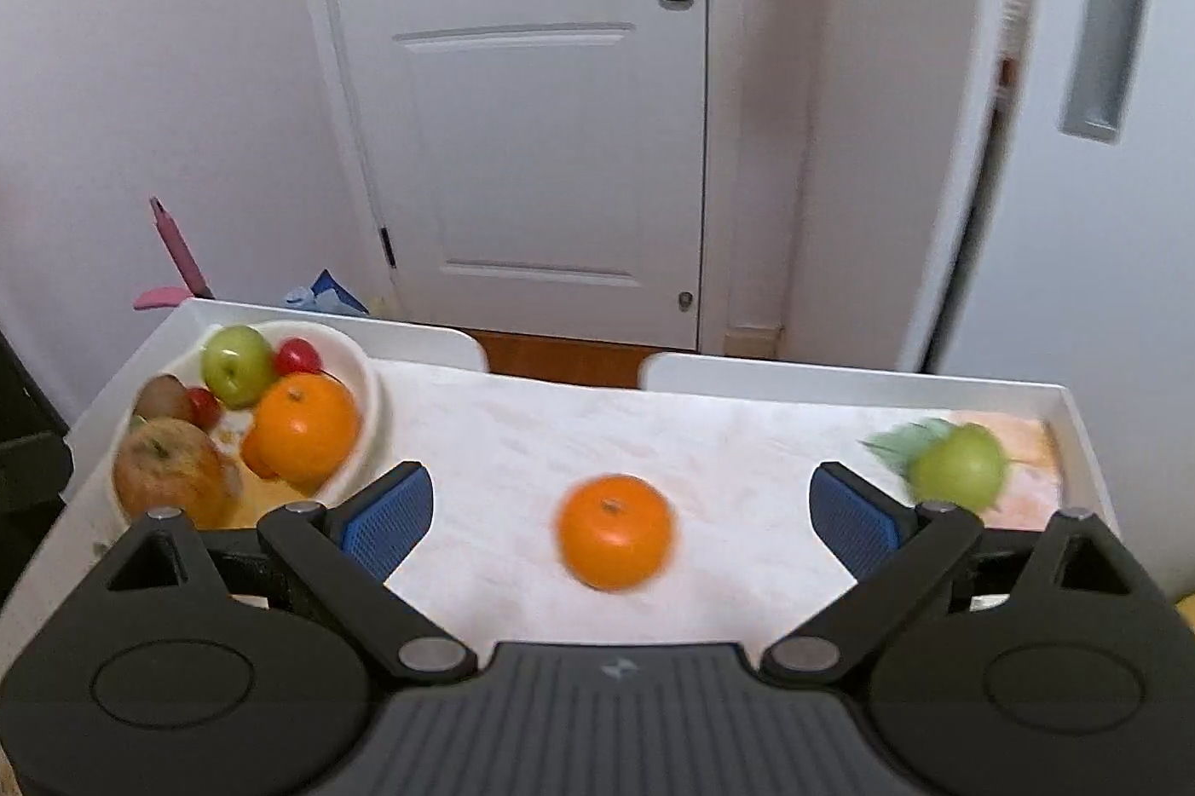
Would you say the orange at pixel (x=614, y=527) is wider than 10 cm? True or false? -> False.
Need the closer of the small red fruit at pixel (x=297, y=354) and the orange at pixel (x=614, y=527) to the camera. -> The orange.
